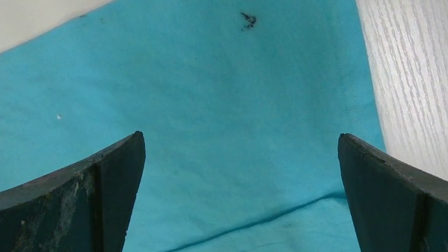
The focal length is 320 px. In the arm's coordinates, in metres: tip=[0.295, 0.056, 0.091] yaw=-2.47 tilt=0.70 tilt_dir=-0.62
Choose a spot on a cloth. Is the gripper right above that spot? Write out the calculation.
Cloth: at (216, 86)
Where the gripper would land: (266, 105)
Gap right in the picture ≈ -0.036 m
Gap up in the picture ≈ 0.011 m
Picture right, in the arm's axes = (cos(yaw), sin(yaw)) = (cos(-2.47), sin(-2.47)) = (-0.783, -0.622)
Picture up, in the arm's axes = (-sin(yaw), cos(yaw)) = (0.622, -0.783)
Move = gap right · picture right + gap up · picture up = -0.036 · (-0.783, -0.622) + 0.011 · (0.622, -0.783) = (0.035, 0.014) m
Goal = tip + move = (0.295, 0.056) + (0.035, 0.014) = (0.330, 0.070) m
Distance to move = √(0.035² + 0.014²) = 0.038 m
Lined up (within 0.02 m)? 0.038 ≥ 0.02, so no
